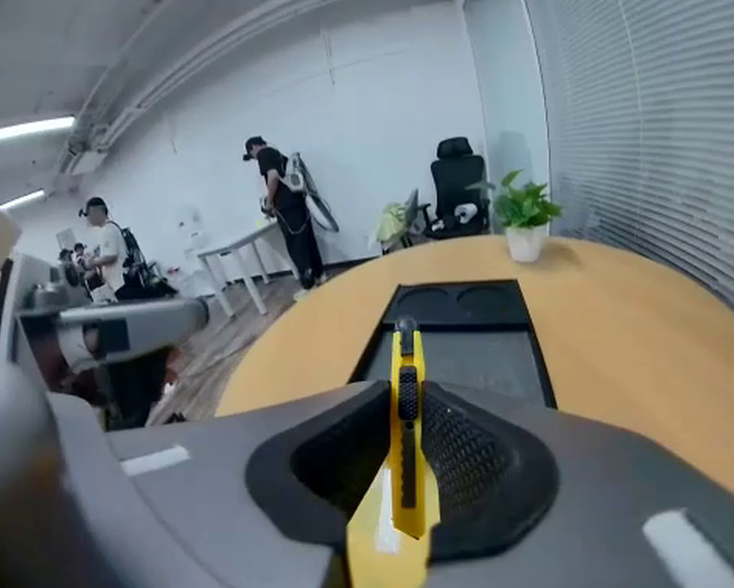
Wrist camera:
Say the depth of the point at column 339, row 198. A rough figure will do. 8 feet
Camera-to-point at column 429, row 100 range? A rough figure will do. 6 feet
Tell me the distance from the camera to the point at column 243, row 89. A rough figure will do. 7 feet
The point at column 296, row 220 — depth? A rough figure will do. 7 feet
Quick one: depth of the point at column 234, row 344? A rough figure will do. 6 feet
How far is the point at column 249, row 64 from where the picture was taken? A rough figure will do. 6 feet
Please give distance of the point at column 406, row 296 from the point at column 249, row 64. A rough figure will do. 11 feet
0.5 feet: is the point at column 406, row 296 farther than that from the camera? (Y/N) Y
